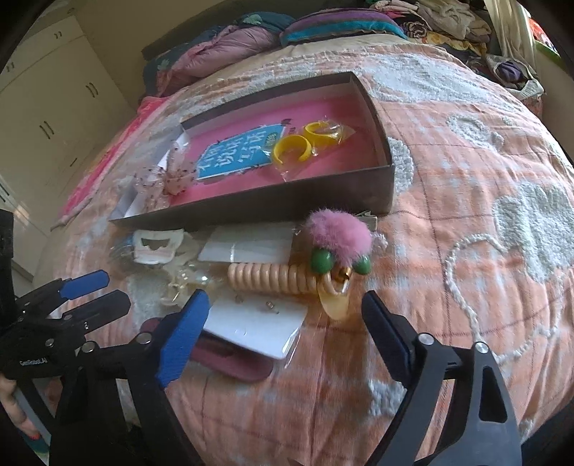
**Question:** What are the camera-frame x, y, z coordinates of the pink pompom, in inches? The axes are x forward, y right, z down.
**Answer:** (4.3, 1.0, -0.1)

